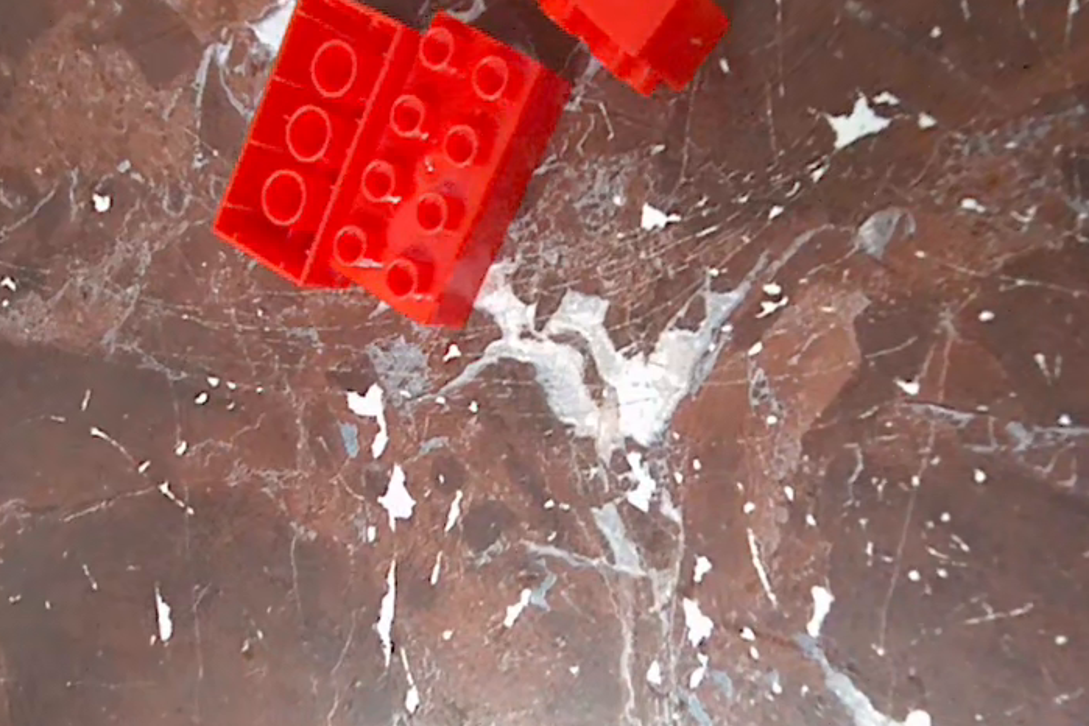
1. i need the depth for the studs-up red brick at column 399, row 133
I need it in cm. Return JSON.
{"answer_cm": 24.5}
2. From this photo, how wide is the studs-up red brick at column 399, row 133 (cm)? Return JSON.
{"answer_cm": 7.1}
